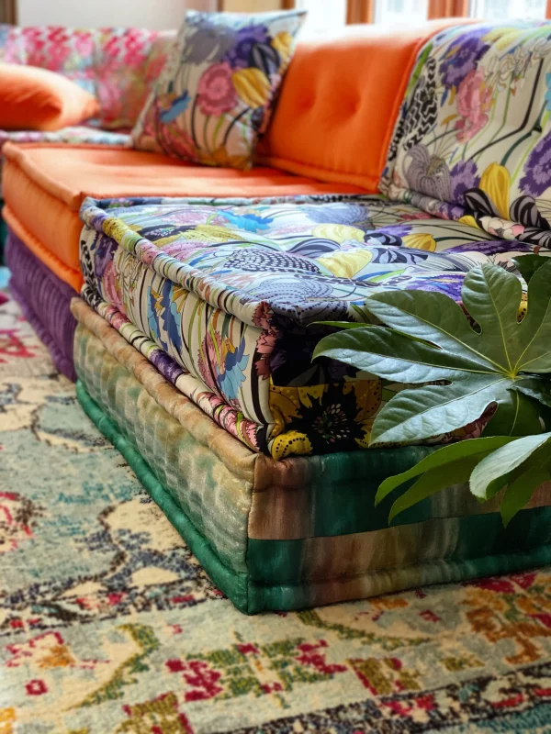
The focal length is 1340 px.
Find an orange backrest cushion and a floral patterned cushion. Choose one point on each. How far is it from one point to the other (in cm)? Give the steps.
Orange backrest cushion: pixel (344, 103), depth: about 332.2 cm
Floral patterned cushion: pixel (219, 86), depth: about 354.1 cm
Offset in the image plane: about 33.3 cm
Depth offset = 354.1 - 332.2 = 21.9 cm
Total distance = sqrt(offset in the image plane^2 + depth offset^2) = sqrt(33.3^2 + 21.9^2) = 39.9 cm
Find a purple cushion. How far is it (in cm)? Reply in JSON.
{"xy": [42, 302], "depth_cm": 334.5}
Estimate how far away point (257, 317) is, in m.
2.215
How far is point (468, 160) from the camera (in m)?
2.805
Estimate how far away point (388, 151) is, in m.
3.113
